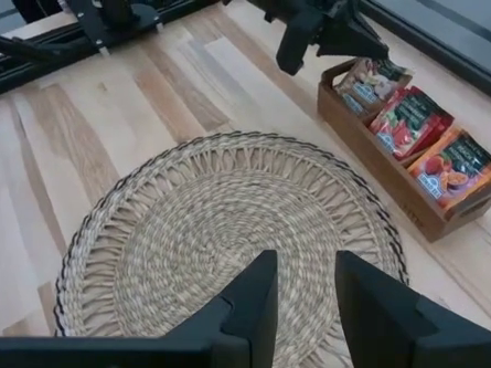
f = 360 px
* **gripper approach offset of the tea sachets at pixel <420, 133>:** 0.300 m
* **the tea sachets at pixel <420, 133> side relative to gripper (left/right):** right
